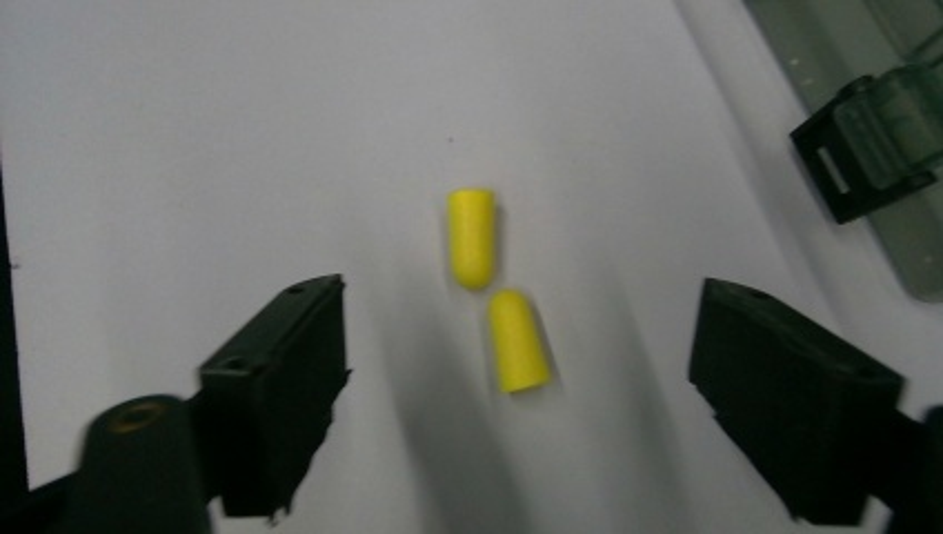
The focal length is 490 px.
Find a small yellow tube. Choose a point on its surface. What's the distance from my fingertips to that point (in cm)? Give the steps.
Where the fingertips would meet: pixel (509, 295), depth ~ 11.2 cm
Small yellow tube: pixel (519, 348), depth ~ 11.2 cm
Forward = object depth - fingertip depth = 11.2 - 11.2 = 0.0 cm
Right of the fingertips ~ 0.2 cm
Down from the fingertips ~ 1.2 cm
Total distance = sqrt(forward**2 + right**2 + down**2) = sqrt(0.0**2 + 0.2**2 + 1.2**2) = 1.2 cm
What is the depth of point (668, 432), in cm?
11.6
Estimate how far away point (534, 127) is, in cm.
13.8
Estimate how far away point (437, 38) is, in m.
0.147
